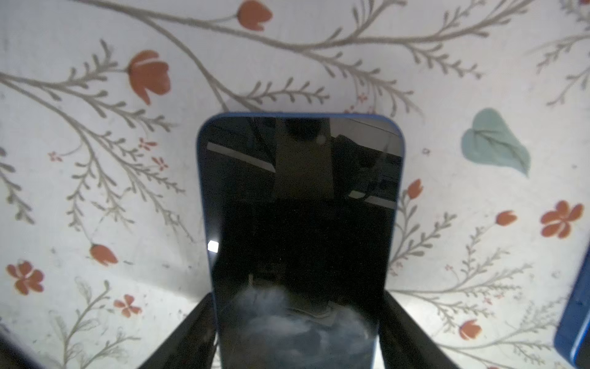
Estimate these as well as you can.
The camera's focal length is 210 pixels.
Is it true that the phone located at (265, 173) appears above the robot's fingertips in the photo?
yes

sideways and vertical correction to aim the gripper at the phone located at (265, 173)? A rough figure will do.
left 1 centimetre and up 6 centimetres

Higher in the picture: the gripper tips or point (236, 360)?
the gripper tips

